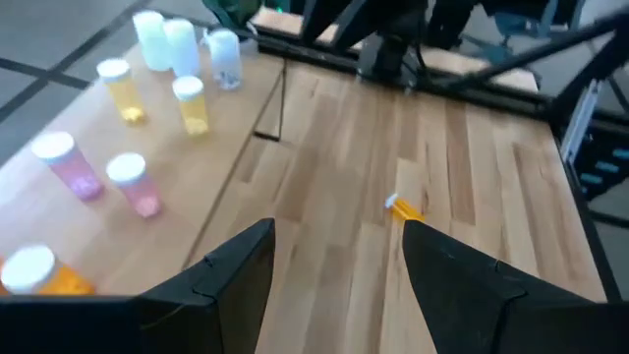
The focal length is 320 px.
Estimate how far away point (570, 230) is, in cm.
50.8
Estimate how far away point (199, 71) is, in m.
0.394
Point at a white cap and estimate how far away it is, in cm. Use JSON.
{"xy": [128, 165], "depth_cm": 23.4}
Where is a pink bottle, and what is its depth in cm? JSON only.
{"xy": [53, 147], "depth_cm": 23.6}
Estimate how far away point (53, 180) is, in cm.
28.3
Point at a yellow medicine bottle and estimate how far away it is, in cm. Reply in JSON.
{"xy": [114, 69], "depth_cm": 29.7}
